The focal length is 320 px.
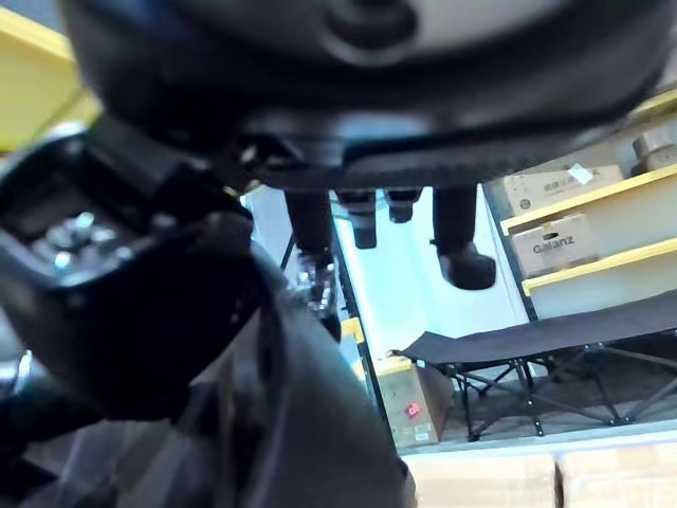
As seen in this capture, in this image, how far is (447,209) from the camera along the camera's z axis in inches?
4.47

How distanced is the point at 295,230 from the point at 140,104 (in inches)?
2.99

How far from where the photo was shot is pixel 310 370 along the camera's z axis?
0.11 m

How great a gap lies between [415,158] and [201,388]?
10.2 cm

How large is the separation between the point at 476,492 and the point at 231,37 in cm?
52.7

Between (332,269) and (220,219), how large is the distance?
5.9 centimetres

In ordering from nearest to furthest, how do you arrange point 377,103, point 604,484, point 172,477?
point 377,103, point 172,477, point 604,484

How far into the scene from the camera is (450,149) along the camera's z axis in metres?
0.06

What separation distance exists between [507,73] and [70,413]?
15.7 cm

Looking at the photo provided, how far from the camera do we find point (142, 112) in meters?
0.06

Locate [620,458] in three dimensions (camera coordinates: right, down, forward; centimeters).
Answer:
(35.6, 25.8, 40.9)

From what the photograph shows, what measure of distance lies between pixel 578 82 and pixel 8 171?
0.369ft

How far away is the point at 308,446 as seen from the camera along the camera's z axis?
0.10 meters

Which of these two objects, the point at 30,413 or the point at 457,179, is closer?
the point at 457,179

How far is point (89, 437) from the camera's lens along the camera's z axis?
0.12m

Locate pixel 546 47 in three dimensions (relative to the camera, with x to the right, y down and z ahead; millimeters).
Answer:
(29, -30, 45)

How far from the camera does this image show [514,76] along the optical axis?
1.92 inches

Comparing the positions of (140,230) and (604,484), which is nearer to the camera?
(140,230)

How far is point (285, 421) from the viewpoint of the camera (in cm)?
9.9

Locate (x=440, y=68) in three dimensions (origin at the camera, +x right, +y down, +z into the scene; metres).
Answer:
(0.014, -0.029, 0.049)

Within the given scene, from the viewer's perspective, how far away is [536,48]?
0.05 meters

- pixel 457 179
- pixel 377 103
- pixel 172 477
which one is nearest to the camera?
pixel 377 103
